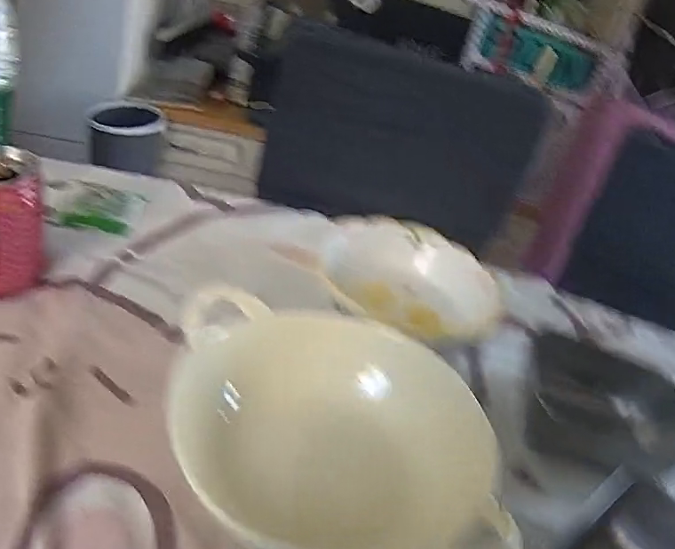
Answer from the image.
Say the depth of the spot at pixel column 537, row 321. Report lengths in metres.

0.570 meters

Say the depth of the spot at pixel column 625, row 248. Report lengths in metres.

1.067 meters

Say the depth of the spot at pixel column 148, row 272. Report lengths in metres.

0.494 meters

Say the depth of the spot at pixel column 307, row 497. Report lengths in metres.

0.356 meters

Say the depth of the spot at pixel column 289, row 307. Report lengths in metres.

0.498 meters

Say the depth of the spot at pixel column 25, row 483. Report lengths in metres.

0.314 meters

